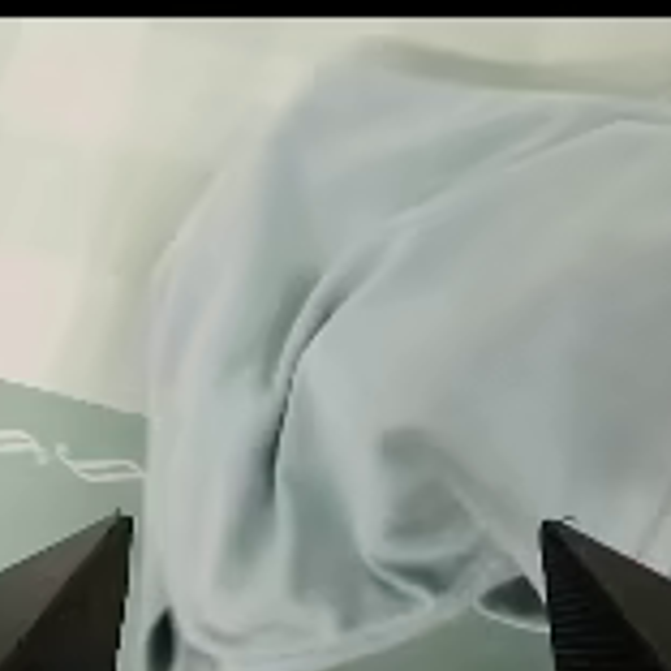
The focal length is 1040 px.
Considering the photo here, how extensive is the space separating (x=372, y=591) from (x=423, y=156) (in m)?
0.119

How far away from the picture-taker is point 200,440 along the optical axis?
28.3 centimetres

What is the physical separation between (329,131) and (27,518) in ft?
0.487

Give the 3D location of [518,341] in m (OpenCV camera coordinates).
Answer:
(0.046, 0.002, 0.262)

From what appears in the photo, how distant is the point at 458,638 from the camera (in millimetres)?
296

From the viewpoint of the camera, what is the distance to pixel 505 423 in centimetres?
26.3

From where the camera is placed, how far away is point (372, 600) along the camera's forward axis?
276 millimetres

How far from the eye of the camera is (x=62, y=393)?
316 mm

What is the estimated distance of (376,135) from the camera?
0.944 feet

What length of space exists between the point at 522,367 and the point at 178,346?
0.317ft

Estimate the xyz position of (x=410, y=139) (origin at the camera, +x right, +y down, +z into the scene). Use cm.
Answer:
(2.1, -5.3, 28.5)

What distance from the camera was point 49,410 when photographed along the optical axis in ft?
1.043

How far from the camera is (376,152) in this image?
28.6cm

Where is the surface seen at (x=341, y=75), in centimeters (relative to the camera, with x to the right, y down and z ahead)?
(0.2, -7.2, 29.3)

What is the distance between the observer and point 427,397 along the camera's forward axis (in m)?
0.262

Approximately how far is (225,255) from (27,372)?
0.255 ft

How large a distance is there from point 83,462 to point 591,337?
0.157 meters
